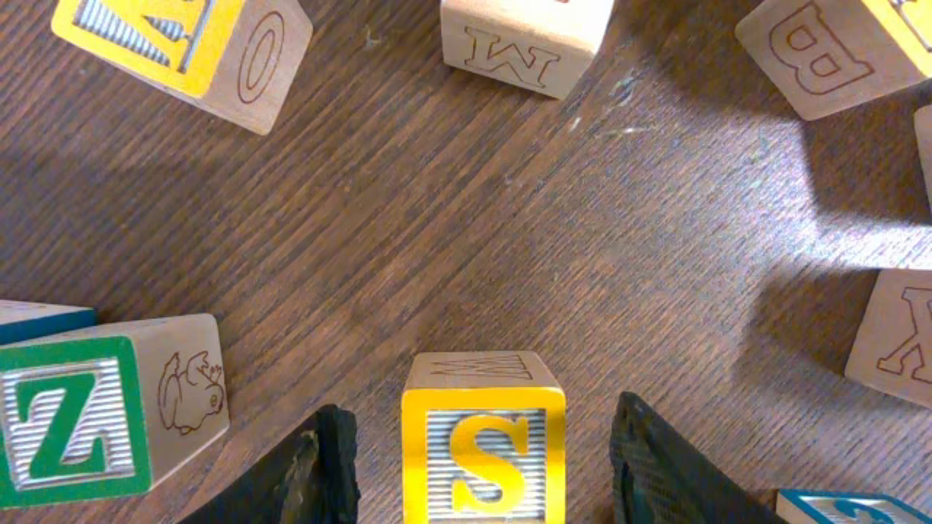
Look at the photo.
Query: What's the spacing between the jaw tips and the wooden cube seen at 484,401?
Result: 13 millimetres
